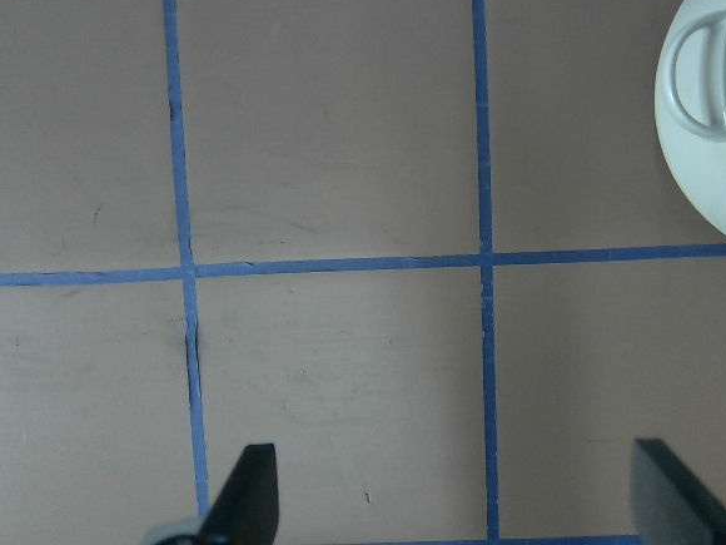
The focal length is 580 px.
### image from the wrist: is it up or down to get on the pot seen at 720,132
up

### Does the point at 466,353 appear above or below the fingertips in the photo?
above

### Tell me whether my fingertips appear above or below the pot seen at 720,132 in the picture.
below

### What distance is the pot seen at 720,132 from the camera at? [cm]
33.3 centimeters

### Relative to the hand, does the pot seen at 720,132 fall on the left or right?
right

